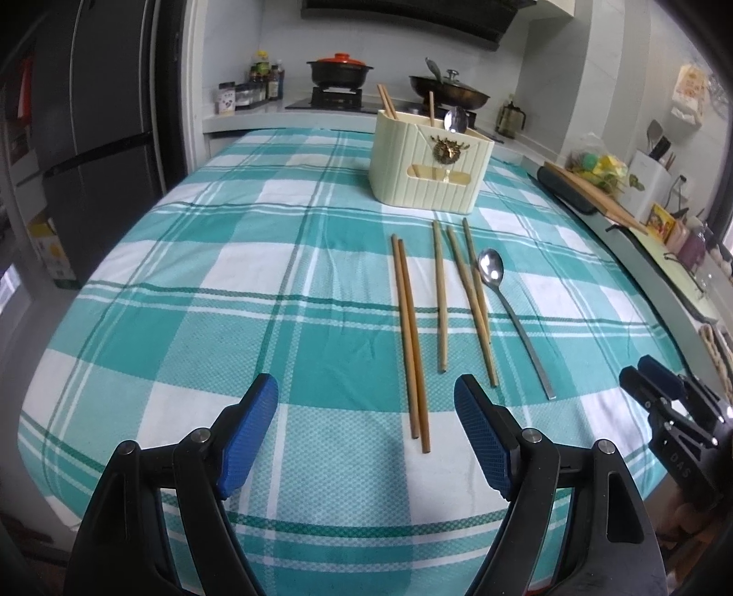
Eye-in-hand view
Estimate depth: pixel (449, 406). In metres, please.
0.18 metres
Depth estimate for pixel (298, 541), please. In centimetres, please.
11 centimetres
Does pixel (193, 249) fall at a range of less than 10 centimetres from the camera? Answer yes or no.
no
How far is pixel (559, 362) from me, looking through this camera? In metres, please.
0.22 metres
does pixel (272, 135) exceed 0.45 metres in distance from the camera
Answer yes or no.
yes
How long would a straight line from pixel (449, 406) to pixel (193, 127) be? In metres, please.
0.90 metres
